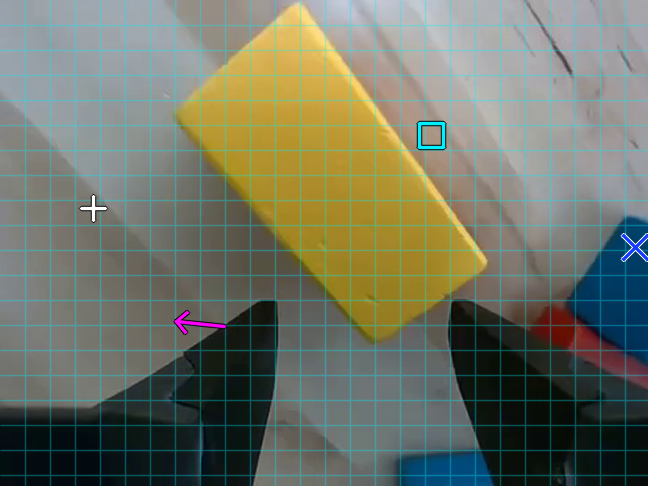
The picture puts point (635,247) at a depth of 10.7 centimetres.
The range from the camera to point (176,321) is 12.1 centimetres.
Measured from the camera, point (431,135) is 10.7 centimetres away.
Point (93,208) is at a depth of 11.1 centimetres.
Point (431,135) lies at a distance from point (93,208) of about 8.7 centimetres.
